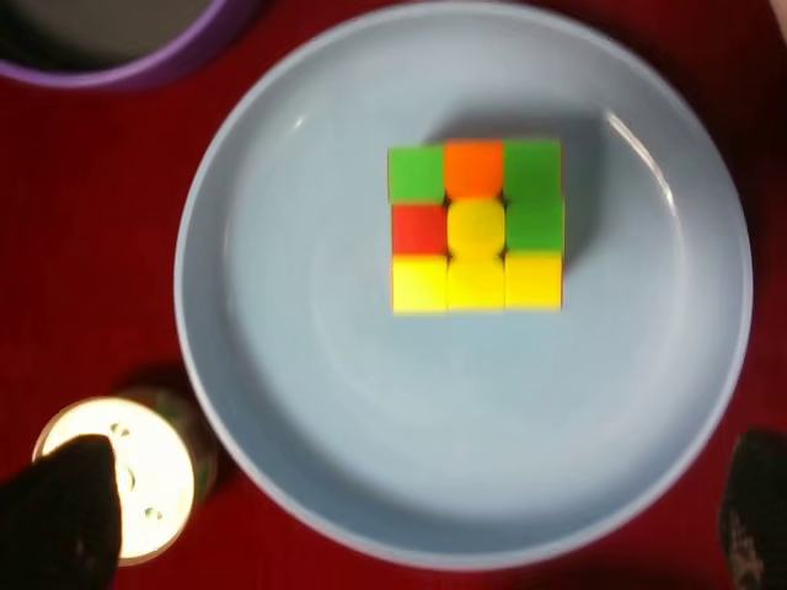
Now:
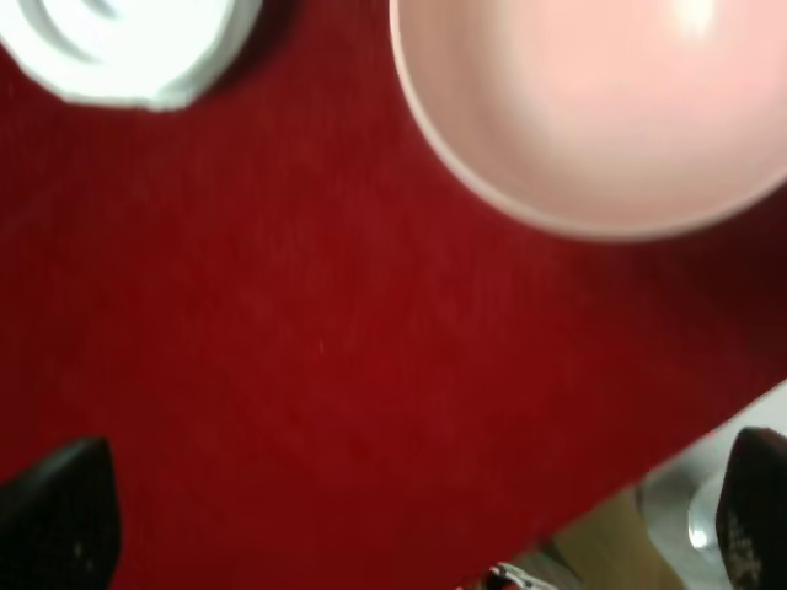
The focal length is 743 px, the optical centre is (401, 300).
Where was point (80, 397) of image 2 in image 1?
out of view
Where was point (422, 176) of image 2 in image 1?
out of view
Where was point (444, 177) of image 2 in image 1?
out of view
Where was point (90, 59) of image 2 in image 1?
out of view
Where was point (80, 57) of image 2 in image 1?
out of view
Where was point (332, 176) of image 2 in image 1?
out of view
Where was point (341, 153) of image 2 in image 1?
out of view
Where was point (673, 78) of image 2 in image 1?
out of view
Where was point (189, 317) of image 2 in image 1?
out of view
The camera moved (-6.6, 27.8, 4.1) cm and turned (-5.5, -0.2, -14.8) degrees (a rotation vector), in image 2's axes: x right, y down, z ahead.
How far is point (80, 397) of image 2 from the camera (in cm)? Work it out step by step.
Match in image 1: out of view, so can't triangulate
Estimated depth ~ 36.2 cm
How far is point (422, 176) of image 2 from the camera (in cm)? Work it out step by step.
Match in image 1: out of view, so can't triangulate
Estimated depth ~ 32.1 cm
